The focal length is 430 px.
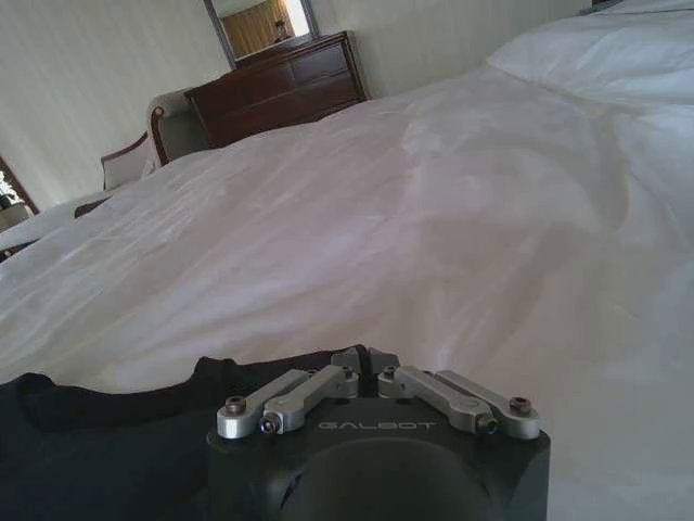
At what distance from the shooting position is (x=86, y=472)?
0.259 metres

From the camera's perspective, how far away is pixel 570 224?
0.335 m

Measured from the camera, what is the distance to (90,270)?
25.08 inches

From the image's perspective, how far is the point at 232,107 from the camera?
2.823 meters

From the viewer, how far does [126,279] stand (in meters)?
0.534

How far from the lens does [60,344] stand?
0.433 m

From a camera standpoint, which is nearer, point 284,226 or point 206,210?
point 284,226

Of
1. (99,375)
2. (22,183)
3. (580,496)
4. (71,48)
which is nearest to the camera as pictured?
(580,496)

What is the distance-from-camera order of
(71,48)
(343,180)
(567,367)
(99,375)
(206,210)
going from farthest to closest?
(71,48)
(206,210)
(343,180)
(99,375)
(567,367)

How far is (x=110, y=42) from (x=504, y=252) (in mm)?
3737

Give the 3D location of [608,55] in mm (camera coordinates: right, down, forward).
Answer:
(401, -314, 634)

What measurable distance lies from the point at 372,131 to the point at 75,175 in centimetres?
371.5

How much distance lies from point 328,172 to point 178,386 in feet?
1.501

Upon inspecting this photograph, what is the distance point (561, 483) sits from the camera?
17.0 cm

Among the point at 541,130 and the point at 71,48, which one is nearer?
the point at 541,130

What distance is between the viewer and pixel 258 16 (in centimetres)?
293.4

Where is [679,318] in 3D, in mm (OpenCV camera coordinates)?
(177, 29, 222)

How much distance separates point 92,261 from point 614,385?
73.0cm

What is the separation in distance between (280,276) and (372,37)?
9.843 ft

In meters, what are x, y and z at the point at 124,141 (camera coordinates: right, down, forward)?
(-1.799, -1.010, 3.482)

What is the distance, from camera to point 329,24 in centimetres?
294.0

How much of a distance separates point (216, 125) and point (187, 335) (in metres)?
2.805

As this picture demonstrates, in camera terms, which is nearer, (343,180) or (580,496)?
(580,496)
